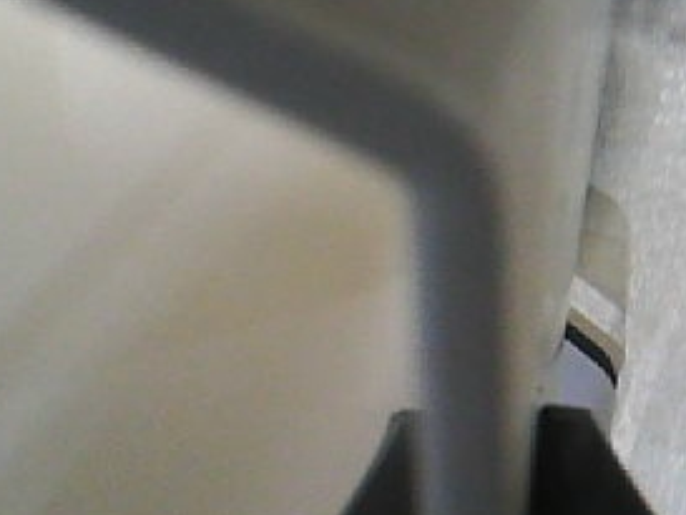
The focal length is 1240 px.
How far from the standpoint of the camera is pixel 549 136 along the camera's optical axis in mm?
113

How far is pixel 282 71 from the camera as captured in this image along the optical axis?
64mm

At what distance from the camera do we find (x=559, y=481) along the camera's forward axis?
99 mm

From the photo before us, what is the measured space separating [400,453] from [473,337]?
1.29 inches

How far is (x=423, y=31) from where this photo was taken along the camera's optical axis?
6.7 centimetres

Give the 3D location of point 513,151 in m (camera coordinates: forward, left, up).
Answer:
(0.073, -0.010, 0.006)

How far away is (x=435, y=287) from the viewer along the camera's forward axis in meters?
0.07

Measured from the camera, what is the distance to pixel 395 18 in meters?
0.07

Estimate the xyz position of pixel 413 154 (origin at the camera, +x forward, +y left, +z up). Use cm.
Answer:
(6.4, -0.4, 0.5)

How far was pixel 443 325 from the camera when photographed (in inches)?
2.91

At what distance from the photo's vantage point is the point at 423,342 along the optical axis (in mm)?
78

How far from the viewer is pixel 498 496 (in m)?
0.11

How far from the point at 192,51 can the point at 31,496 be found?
219 millimetres

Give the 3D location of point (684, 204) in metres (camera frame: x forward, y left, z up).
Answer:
(0.690, -0.193, 0.030)
